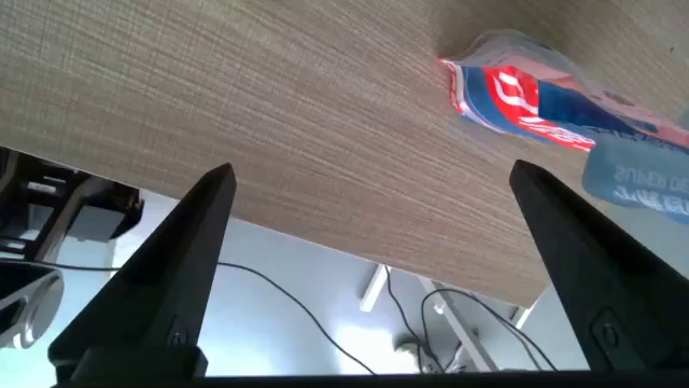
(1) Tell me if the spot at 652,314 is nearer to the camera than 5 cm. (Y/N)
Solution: N.
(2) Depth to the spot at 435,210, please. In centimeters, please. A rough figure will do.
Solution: Maybe 29 cm.
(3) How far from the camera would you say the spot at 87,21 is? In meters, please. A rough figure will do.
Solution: 0.19 m from the camera.
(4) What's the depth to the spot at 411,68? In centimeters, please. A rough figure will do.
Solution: It's roughly 24 cm from the lens.
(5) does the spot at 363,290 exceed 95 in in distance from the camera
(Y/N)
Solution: N.
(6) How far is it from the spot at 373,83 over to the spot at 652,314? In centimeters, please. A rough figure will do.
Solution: My estimate is 20 cm.
